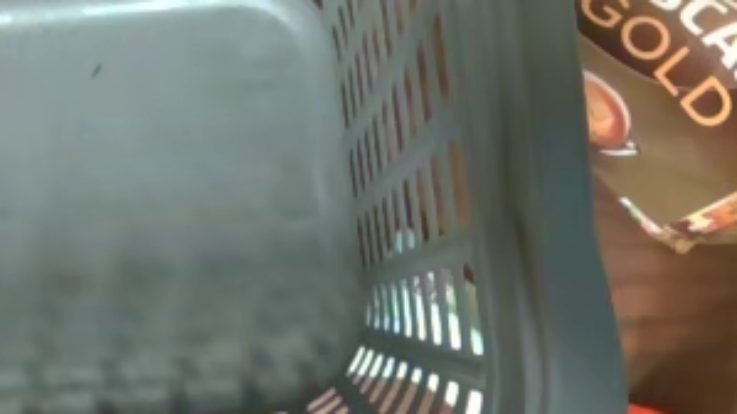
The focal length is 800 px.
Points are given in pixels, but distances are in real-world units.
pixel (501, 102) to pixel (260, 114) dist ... 261 mm
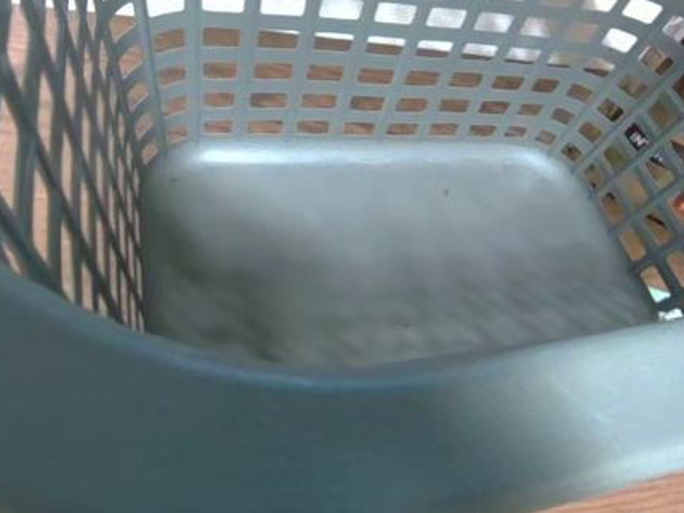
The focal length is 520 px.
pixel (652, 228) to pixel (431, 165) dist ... 178 mm
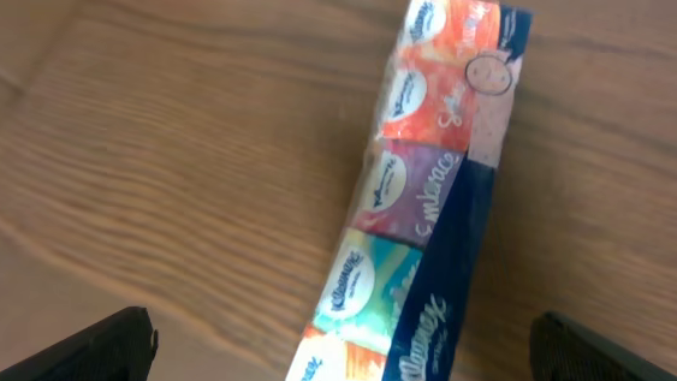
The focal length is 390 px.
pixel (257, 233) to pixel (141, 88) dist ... 164 mm
